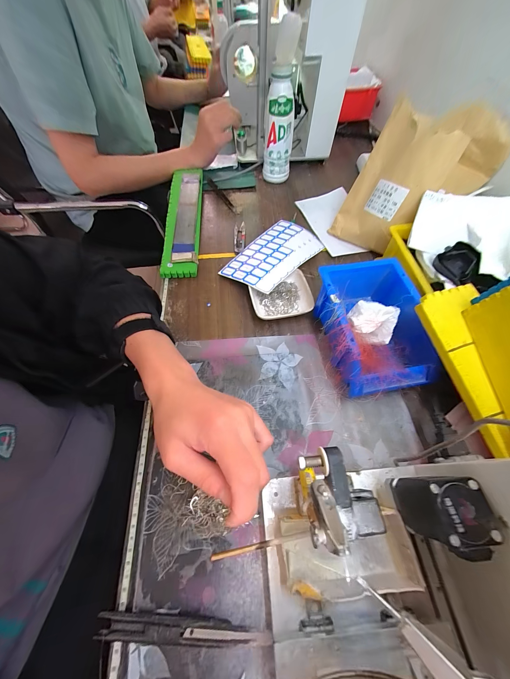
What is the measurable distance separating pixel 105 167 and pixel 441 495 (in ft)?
2.70

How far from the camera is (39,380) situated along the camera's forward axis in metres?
0.27

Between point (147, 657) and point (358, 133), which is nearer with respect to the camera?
point (147, 657)

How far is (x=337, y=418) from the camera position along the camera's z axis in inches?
12.45

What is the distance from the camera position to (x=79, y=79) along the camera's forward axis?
0.49 meters

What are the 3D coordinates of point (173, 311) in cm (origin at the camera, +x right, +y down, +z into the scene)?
(-14.1, -4.8, 40.3)

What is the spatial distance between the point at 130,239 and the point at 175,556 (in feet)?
2.69

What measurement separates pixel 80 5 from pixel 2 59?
0.20 m

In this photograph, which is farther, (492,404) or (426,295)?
(426,295)

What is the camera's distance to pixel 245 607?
0.744ft

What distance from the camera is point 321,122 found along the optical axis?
0.66 meters

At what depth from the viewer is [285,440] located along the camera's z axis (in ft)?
0.99

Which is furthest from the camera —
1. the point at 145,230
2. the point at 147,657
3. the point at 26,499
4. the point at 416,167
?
the point at 145,230

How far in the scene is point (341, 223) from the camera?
19.08 inches

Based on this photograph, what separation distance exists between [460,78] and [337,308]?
535mm

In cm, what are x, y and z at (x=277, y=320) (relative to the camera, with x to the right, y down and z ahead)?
(3.8, -3.2, 38.9)

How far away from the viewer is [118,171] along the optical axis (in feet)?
1.90

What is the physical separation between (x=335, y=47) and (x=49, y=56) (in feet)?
1.77

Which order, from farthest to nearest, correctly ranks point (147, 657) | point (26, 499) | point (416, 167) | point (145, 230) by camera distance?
point (145, 230)
point (416, 167)
point (26, 499)
point (147, 657)

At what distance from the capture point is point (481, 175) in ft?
1.39

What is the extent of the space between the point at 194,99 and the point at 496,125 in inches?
36.40

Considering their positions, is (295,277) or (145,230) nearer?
(295,277)

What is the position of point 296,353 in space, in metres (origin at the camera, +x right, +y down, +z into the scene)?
(0.064, 0.021, 0.363)
